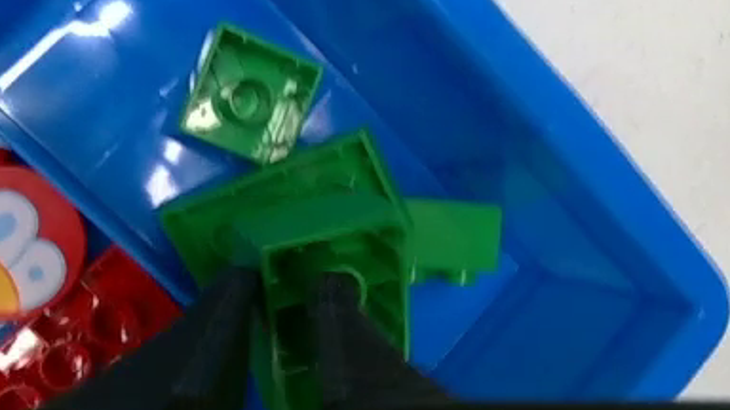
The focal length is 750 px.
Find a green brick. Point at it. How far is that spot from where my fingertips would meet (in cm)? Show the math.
Where the fingertips would meet: at (282, 286), depth: about 14.9 cm
Green brick: at (249, 101), depth: about 21.0 cm
Forward = object depth - fingertip depth = 21.0 - 14.9 = 6.1 cm
Right of the fingertips: about -1.1 cm
Down from the fingertips: about -4.5 cm
Distance = sqrt(forward^2 + right^2 + down^2) = sqrt(6.1^2 + (-1.1)^2 + (-4.5)^2) = 7.7 cm
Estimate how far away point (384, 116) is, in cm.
23.2
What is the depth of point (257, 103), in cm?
21.1
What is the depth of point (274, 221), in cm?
15.6
